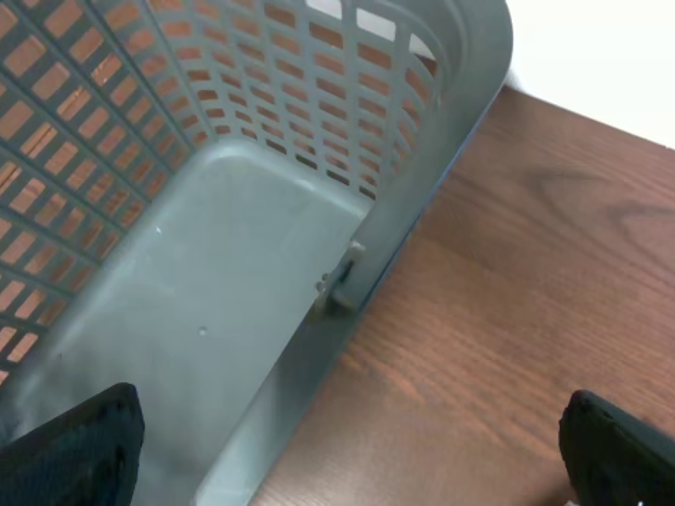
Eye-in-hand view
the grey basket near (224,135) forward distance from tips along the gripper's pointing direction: 0.39 m.
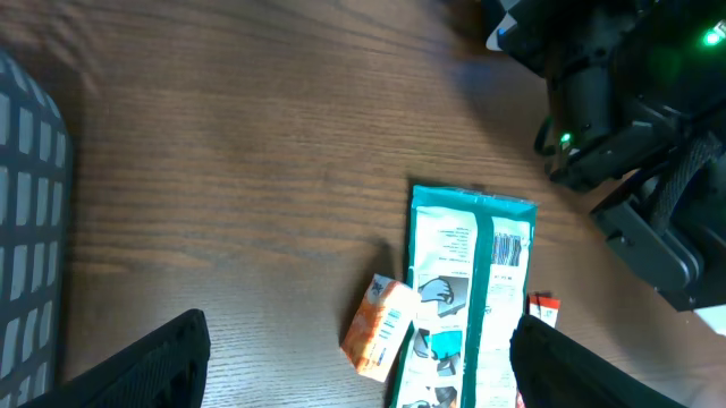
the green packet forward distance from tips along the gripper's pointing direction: 0.23 m.
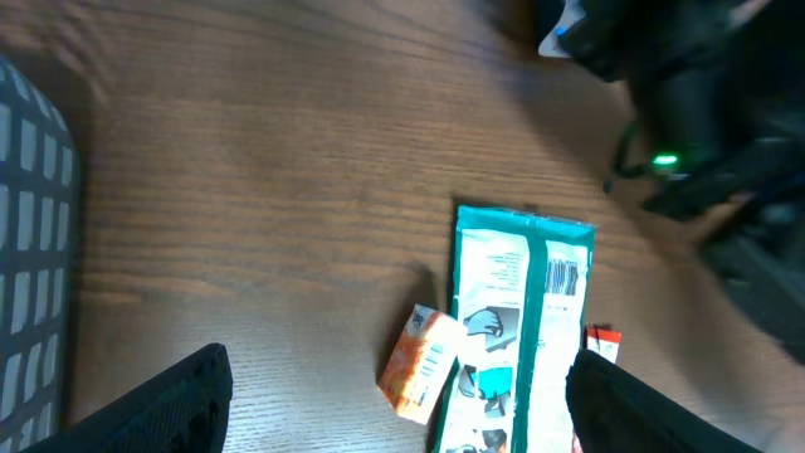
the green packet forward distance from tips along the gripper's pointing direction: 0.23 m.
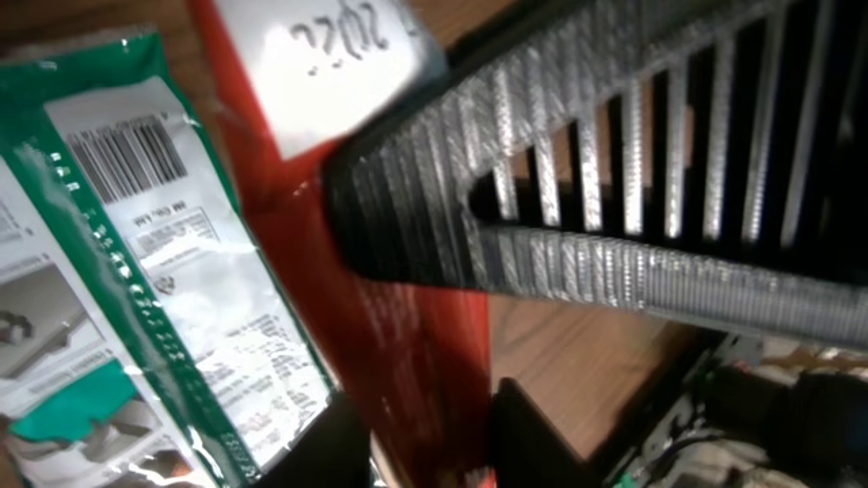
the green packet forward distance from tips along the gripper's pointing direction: 0.08 m.
